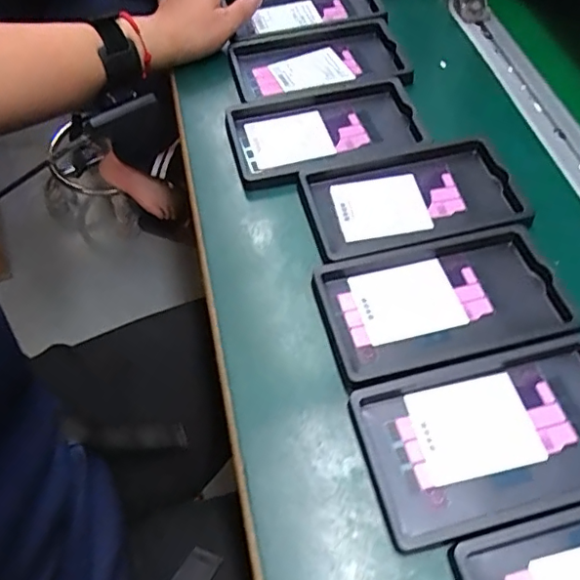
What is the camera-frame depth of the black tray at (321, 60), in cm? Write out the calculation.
Edges: (231, 68), (400, 50)
True size across the line of sight ≈ 16.3 cm
Apparent size = √((400 - 231)² + (68 - 50)²) = 170 px
Focal length ≈ 560 px
Depth = focal length · true size / apparent size = 560 · 16.3 / 170 = 53.7 cm
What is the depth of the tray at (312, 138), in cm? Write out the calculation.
Edges: (232, 151), (414, 114)
True size across the line of sight ≈ 16.0 cm
Apparent size = √((414 - 232)² + (151 - 114)²) = 186 px
Depth = focal length · true size / apparent size = 560 · 16.0 / 186 = 48.2 cm
